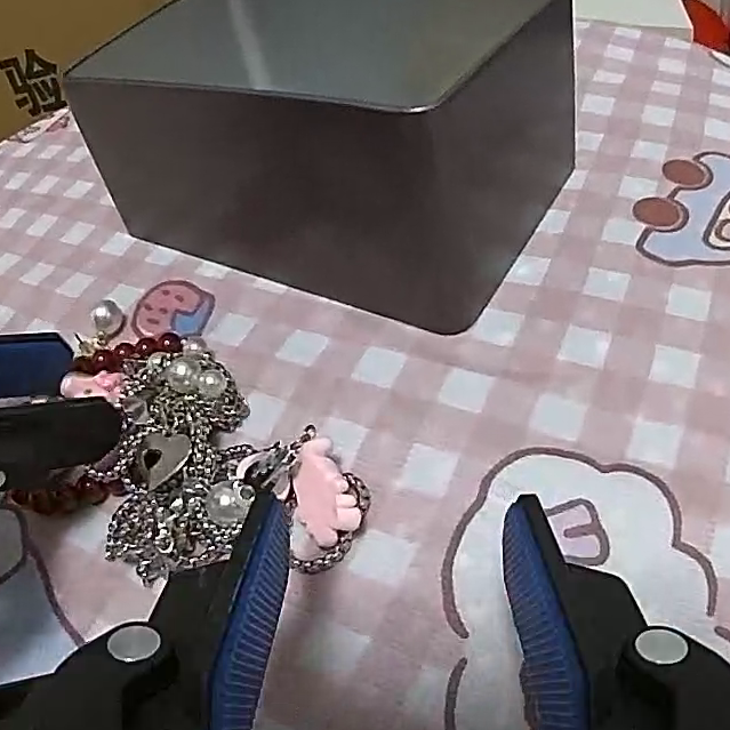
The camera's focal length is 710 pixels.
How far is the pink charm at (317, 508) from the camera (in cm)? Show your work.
Real span ≈ 2.0 cm
Edges: (297, 464), (334, 545)
Span in pixels = √((334 - 297)² + (545 - 464)²) = 89 px
Distance from the camera = focal length · real span / span in pixels = 710 · 2.0 / 89 = 16.0 cm
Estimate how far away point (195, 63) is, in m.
0.182
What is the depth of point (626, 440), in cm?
15.7
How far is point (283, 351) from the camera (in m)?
0.194
